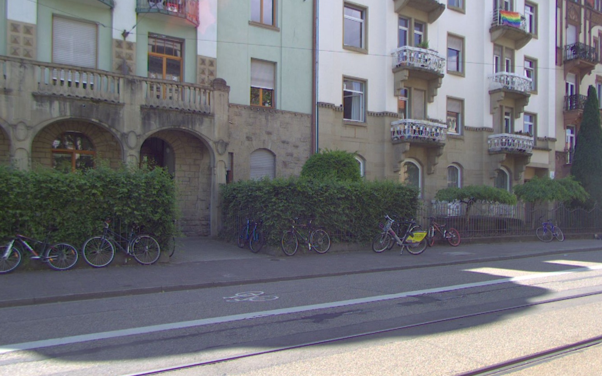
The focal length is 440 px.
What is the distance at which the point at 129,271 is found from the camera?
8779 mm

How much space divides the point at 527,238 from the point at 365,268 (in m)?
11.1

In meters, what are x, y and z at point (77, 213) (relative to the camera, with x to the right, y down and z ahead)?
(-4.93, 0.53, 9.46)

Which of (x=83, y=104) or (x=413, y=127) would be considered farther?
(x=413, y=127)

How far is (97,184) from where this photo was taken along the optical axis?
960 cm

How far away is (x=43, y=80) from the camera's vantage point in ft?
45.5

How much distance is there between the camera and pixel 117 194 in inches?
388

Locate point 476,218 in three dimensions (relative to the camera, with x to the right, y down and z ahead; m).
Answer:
(8.81, 1.49, 22.75)

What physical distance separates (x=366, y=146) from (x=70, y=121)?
13.5m

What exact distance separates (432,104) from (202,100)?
520 inches

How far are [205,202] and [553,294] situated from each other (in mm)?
12282

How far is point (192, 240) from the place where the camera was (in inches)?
554

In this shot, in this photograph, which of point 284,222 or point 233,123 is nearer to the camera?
point 284,222

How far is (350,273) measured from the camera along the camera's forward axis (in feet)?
31.5

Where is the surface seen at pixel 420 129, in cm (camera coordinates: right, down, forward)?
(582, -275, 2215)

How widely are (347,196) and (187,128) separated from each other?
6012 mm

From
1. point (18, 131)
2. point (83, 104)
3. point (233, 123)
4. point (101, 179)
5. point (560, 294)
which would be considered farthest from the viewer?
point (233, 123)

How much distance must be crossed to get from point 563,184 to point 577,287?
16124mm

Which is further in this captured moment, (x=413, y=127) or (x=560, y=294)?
(x=413, y=127)

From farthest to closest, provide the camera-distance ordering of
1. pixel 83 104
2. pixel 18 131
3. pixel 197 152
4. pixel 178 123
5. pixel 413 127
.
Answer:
pixel 413 127 > pixel 197 152 > pixel 178 123 > pixel 83 104 > pixel 18 131

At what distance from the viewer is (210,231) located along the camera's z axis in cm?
1539

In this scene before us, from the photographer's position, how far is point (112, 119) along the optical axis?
44.6 ft

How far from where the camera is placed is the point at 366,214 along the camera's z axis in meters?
14.0
